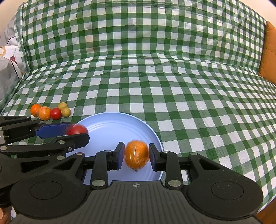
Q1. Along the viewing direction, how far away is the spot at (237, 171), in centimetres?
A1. 20.0 centimetres.

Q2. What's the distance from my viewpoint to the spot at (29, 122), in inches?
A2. 4.6 inches.

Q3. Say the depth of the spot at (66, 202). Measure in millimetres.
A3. 39 millimetres.

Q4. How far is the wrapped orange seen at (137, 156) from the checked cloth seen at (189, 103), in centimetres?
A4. 26.5 centimetres.

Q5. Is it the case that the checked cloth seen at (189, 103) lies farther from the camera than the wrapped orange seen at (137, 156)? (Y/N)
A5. Y.

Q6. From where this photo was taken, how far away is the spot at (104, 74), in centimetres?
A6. 40.3 centimetres.

